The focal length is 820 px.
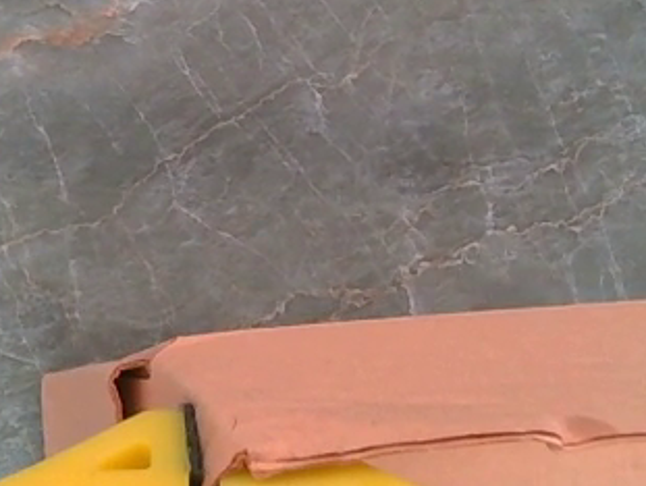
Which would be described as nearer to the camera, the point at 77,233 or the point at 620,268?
the point at 77,233

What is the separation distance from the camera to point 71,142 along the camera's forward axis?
0.216 metres

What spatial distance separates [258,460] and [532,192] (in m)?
0.204

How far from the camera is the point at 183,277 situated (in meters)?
0.223

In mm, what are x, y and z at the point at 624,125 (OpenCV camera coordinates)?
(97, -39, 282)

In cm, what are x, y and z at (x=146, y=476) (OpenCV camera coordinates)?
(-1.6, 2.1, 7.5)

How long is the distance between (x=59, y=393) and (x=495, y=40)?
17.3 cm

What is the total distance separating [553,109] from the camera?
27.3 centimetres

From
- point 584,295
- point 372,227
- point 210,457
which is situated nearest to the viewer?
point 210,457

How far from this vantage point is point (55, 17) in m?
0.217

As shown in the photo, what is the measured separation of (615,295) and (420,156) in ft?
0.248

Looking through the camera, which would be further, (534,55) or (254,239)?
(534,55)

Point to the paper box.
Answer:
(534,414)

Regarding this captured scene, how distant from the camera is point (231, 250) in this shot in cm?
22.9

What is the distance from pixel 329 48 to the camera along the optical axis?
0.811 ft

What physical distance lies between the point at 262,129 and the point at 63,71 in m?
0.060

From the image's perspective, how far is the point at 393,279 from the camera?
24.6cm

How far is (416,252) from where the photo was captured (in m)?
0.249
